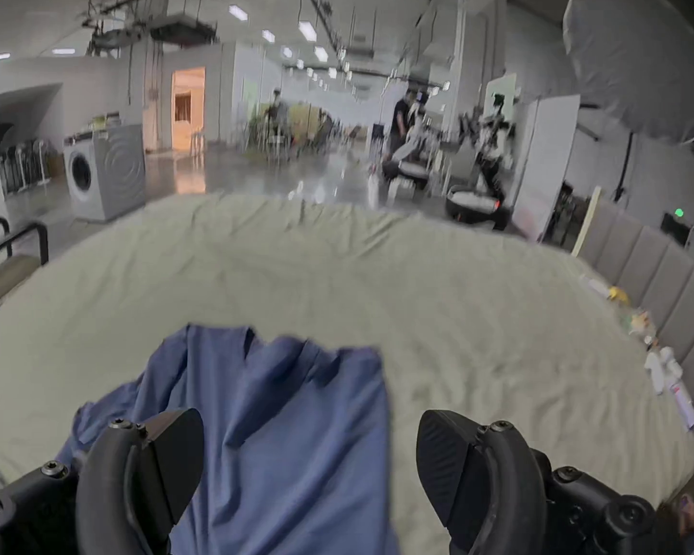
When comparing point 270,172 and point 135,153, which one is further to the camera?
point 270,172

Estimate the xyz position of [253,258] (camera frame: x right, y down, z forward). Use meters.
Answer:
(-0.206, -0.042, 0.580)

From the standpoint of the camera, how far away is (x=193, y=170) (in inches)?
150.40

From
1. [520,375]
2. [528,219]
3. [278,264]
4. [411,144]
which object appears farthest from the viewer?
[411,144]

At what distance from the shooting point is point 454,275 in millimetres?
667

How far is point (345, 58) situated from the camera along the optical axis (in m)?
5.652

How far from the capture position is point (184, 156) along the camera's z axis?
4.994 m

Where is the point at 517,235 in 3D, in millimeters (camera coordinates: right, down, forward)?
(2047, -510, 2886)

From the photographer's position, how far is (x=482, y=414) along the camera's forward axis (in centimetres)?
32.1

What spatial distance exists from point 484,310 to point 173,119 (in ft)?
26.412

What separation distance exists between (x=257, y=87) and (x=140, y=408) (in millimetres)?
7971

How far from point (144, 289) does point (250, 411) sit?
14.37 inches

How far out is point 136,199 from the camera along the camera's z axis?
1.952 meters

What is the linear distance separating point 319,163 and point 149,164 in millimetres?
3484

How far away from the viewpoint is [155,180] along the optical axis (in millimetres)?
3131

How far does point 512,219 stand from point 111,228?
4.015 meters

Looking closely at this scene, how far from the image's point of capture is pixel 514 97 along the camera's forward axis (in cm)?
319.5

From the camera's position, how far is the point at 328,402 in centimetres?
29.6

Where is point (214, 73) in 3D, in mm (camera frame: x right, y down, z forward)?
(-3099, -5194, 5072)

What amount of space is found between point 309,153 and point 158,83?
15.462ft

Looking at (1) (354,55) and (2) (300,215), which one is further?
(1) (354,55)

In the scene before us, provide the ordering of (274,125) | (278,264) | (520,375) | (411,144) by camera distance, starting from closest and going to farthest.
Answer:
1. (520,375)
2. (278,264)
3. (411,144)
4. (274,125)

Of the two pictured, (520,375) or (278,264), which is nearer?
(520,375)
